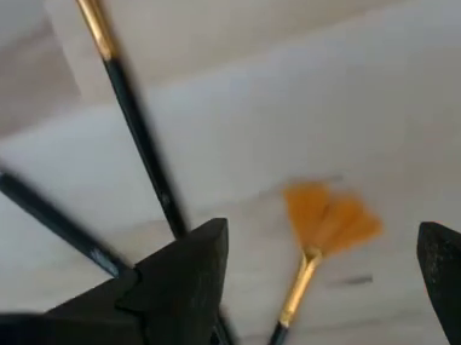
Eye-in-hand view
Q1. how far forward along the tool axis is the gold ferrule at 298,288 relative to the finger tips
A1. 2.0 cm

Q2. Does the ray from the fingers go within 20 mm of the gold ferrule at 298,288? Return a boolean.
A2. false

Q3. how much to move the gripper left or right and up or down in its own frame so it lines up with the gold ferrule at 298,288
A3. left 0.7 cm and down 3.3 cm

